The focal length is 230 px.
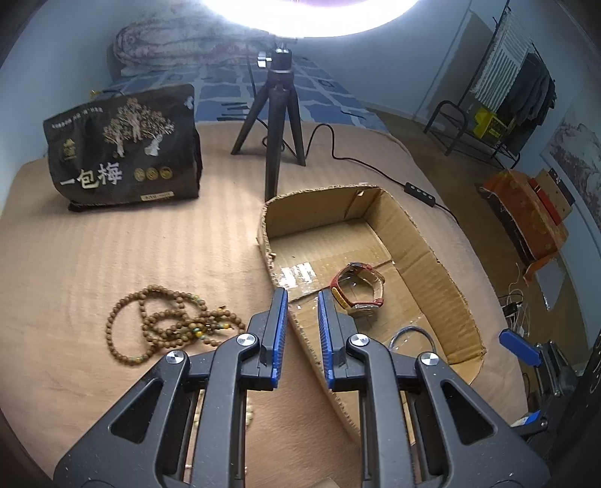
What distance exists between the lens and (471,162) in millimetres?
1612

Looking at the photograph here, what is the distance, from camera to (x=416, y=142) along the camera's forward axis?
1.434 m

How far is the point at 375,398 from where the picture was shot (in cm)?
5.0

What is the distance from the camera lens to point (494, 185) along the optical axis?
1.145 m

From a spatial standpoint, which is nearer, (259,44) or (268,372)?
(268,372)

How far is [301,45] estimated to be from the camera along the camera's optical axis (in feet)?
3.590

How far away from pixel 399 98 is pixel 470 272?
1.822 m

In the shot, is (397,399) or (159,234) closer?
(397,399)

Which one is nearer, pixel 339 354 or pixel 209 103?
pixel 339 354

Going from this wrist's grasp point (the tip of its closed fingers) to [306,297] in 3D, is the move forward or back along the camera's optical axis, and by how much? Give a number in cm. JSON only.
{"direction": "forward", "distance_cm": 10.4}

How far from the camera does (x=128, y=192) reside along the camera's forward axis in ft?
0.774

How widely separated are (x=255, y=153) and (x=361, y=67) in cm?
151.9

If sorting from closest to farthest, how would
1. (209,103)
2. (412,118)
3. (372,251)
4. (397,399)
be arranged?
(397,399), (372,251), (209,103), (412,118)

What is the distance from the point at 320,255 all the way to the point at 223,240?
11.5cm

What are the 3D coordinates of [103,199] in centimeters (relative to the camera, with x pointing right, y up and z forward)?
(-26.9, 5.1, 22.6)

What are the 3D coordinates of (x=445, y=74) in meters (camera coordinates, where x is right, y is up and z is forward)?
(1.263, 1.419, 1.352)

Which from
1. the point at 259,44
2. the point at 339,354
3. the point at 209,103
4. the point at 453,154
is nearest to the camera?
the point at 339,354

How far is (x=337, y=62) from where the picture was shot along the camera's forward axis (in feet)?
4.118

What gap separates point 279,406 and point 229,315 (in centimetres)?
10.1

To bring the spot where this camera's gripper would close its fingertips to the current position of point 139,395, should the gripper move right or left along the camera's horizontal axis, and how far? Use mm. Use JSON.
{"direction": "left", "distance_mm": 48}

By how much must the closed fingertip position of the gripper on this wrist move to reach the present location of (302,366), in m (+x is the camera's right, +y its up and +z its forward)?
(0.001, -0.089, 0.066)

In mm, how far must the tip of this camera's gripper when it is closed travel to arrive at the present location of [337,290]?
102

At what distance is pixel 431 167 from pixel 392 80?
0.814 meters

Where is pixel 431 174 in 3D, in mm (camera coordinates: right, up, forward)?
(783, 376, 1200)

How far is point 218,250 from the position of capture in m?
0.252

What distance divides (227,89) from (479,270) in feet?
2.563

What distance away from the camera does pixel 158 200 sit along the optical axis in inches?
10.67
